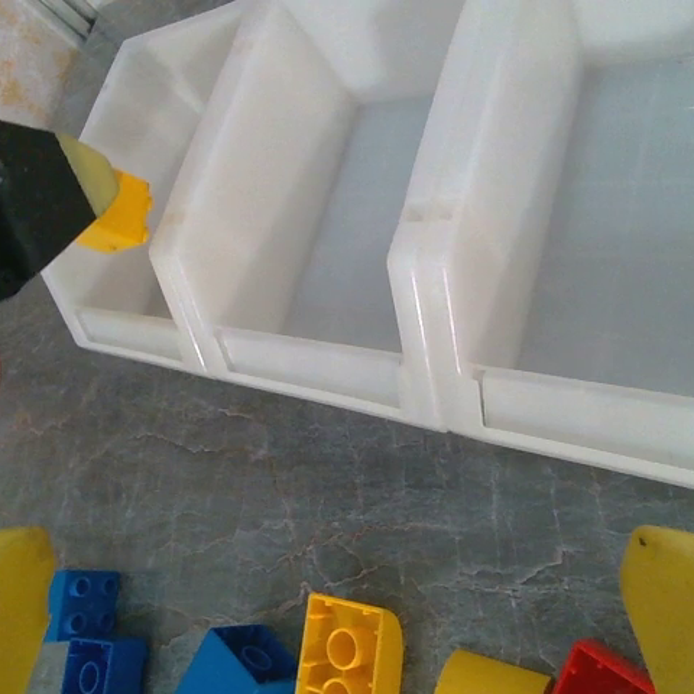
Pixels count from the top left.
From the hand's current position, the blue lego near (81, 596) is to the left.
Along where the gripper points, the separation between its tips and the blue lego near (81, 596) is 12 centimetres.
